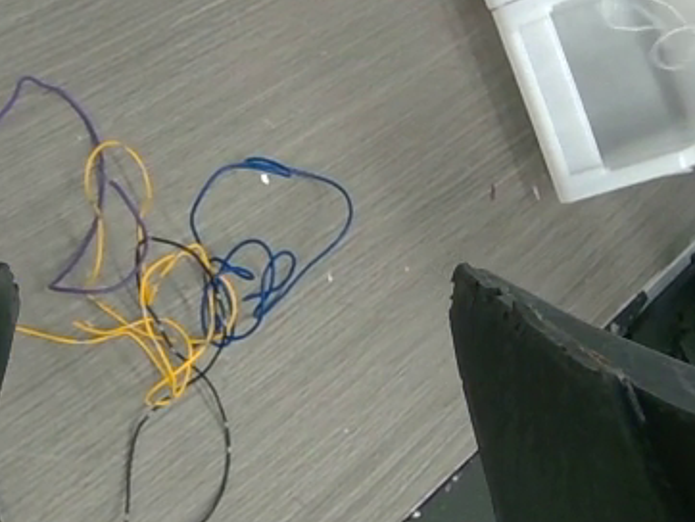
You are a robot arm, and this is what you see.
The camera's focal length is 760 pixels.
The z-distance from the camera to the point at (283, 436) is 37.6 cm.
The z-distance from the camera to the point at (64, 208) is 32.6 cm.
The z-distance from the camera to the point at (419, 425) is 41.9 cm.
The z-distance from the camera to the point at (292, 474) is 37.7 cm.
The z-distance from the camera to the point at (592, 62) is 51.3 cm.
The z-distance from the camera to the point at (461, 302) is 14.6 cm.
